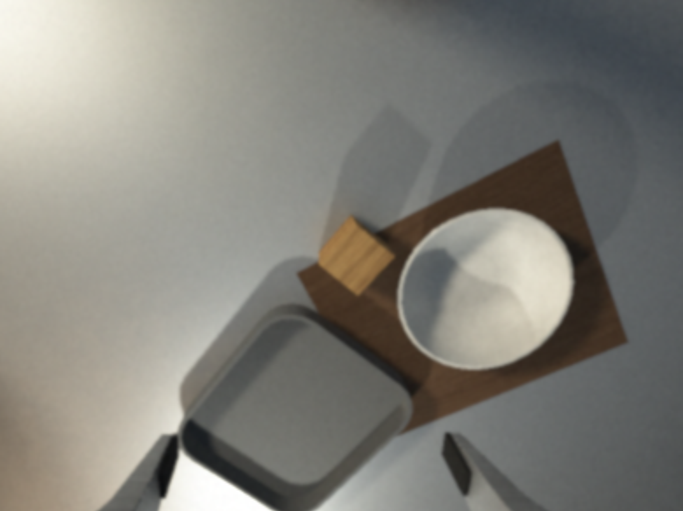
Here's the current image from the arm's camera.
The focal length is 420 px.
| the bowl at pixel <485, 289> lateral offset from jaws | Right by 0.196m. |
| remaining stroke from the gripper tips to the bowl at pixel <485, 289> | 0.290m. |
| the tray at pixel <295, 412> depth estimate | 0.485m. |
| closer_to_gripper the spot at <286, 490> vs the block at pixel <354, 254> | The block at pixel <354, 254>. |
